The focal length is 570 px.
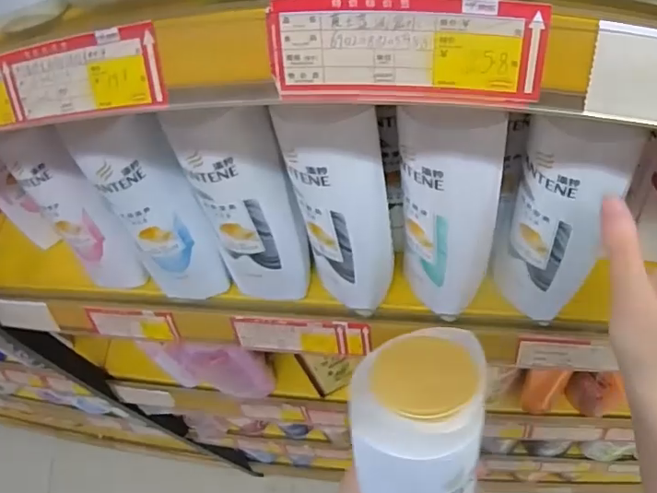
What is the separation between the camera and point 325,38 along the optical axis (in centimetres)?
19.1

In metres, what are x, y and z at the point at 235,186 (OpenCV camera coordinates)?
(-0.055, -0.035, 0.325)

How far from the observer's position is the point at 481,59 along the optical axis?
18.2cm

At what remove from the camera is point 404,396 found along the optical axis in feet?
0.714

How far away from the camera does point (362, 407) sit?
0.723 feet

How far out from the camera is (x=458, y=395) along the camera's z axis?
0.215 metres

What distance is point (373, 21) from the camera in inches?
7.19

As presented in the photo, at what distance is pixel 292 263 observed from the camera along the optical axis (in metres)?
0.403

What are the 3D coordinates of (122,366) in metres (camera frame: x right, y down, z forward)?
(-0.300, 0.155, 0.755)

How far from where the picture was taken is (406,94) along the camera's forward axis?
0.654ft

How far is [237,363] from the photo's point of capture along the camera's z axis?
23.35 inches
